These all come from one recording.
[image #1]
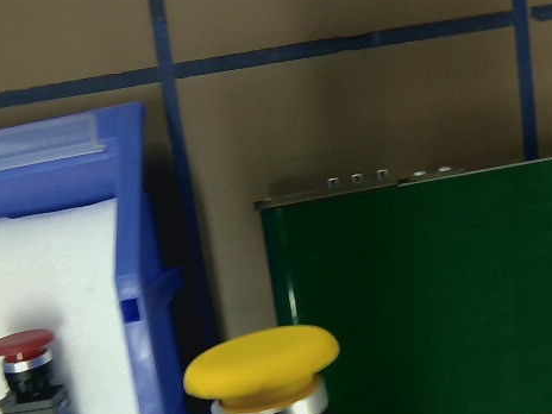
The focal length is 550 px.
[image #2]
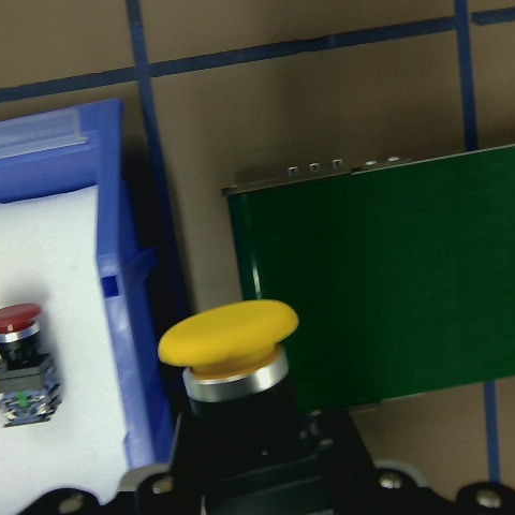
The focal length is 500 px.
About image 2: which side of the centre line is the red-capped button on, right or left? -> Left.
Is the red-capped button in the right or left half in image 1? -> Left.
